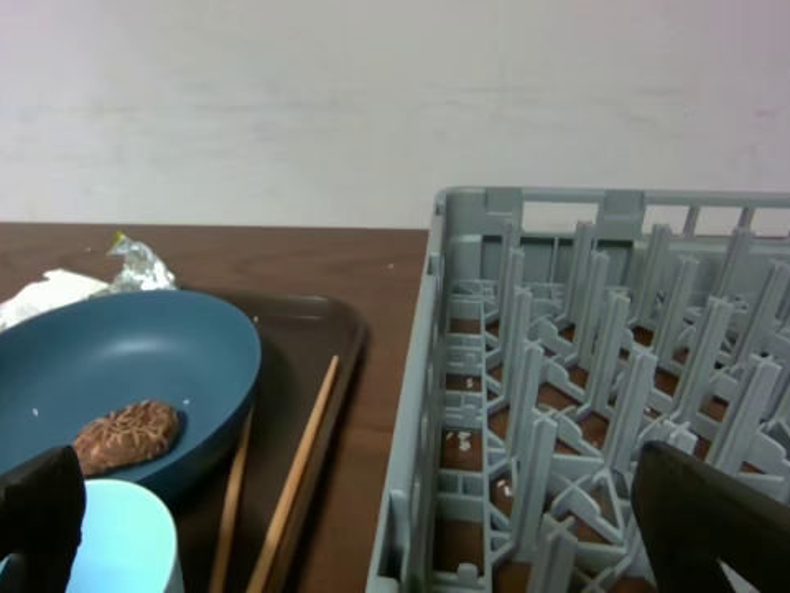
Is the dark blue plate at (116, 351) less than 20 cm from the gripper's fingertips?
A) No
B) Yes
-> A
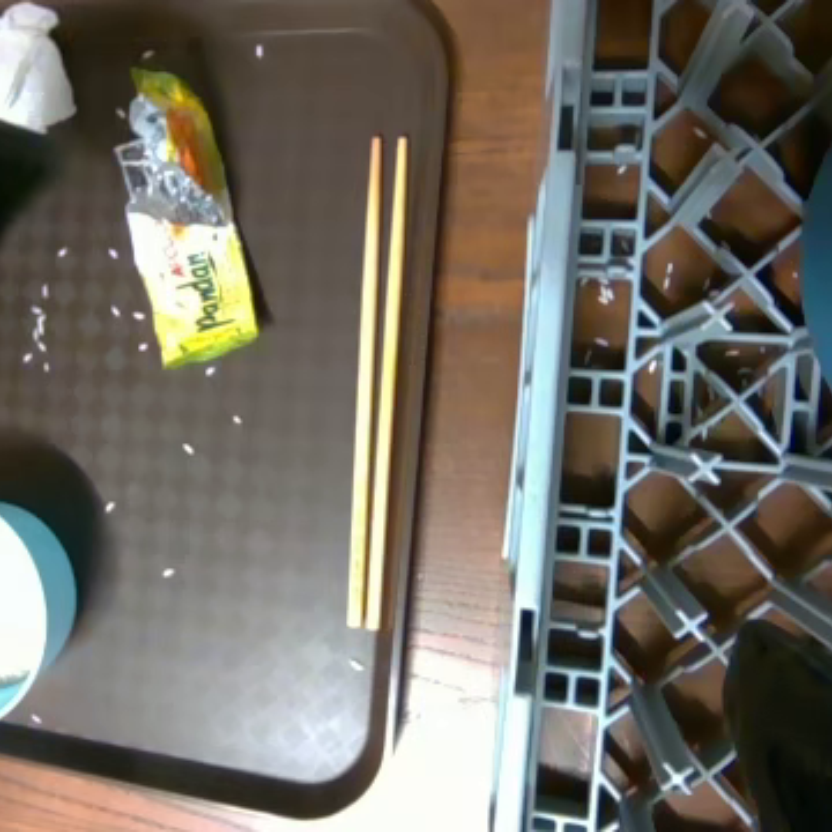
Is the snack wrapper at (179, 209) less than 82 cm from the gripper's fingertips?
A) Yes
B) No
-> A
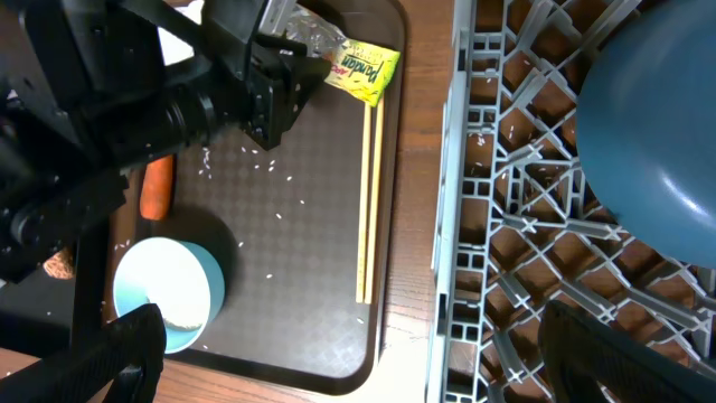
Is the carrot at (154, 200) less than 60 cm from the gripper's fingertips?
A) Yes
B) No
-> A
